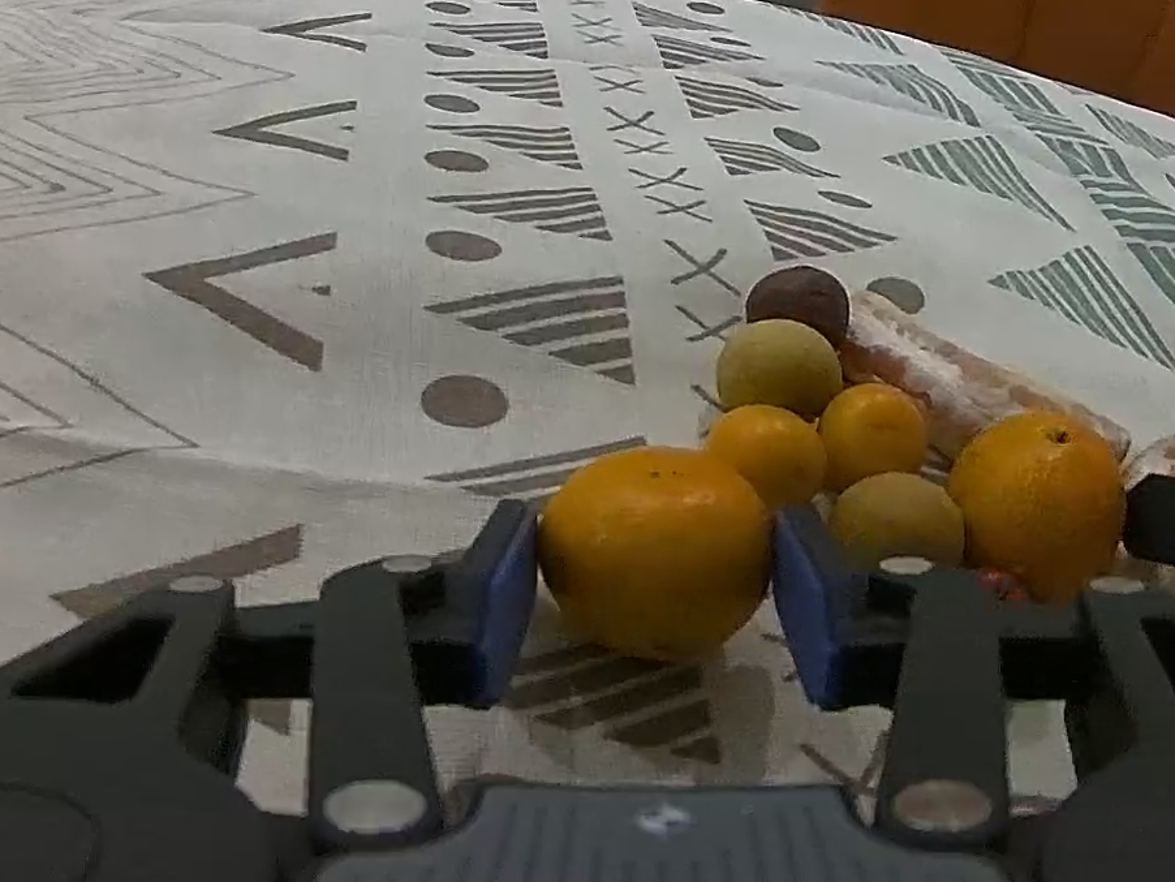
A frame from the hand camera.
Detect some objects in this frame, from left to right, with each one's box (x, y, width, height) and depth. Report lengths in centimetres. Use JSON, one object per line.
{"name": "small yellow fruit", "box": [716, 319, 127, 99], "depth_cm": 21.5}
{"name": "dark brown round fruit", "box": [745, 266, 104, 81], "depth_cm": 23.8}
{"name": "small yellow fruit", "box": [828, 473, 137, 95], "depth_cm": 18.2}
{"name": "bread stick", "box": [839, 291, 292, 169], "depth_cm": 22.6}

